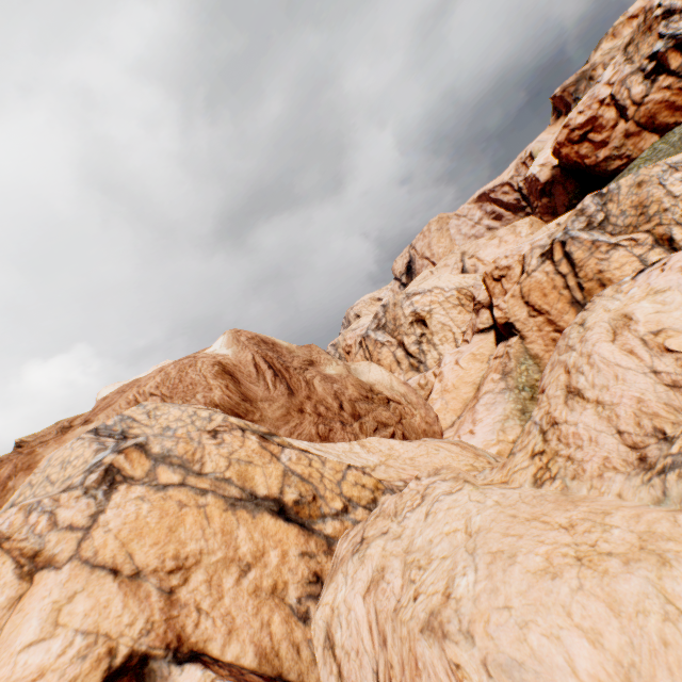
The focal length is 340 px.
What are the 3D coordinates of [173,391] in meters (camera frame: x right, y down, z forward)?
(-6.39, 1.93, 12.98)

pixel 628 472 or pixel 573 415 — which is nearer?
pixel 628 472

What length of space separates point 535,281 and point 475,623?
2174 centimetres

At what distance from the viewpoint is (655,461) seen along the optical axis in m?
4.22

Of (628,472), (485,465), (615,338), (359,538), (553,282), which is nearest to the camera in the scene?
(628,472)

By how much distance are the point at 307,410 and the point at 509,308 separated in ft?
52.3

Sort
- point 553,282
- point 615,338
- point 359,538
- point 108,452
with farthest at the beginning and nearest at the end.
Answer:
point 553,282 → point 108,452 → point 359,538 → point 615,338

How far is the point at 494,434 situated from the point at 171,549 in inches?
681

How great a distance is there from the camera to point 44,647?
4445 mm

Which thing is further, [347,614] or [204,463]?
[204,463]

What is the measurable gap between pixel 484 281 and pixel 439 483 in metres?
24.0

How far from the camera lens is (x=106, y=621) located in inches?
189

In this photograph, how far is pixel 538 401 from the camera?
21.2ft

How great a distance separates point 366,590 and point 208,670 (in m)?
2.38

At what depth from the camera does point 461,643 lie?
3480 millimetres

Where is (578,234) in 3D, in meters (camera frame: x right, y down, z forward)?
(13.28, -5.94, 19.09)

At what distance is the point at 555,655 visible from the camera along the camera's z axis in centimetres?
299

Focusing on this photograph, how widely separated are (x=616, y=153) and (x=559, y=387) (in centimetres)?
6027

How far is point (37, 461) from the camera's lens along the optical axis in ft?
36.8

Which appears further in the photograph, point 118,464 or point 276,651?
point 118,464

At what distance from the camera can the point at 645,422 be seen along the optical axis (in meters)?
4.62

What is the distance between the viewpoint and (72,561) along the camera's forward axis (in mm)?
5395

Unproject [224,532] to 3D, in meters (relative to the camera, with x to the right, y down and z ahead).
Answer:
(-2.31, 3.79, 6.75)
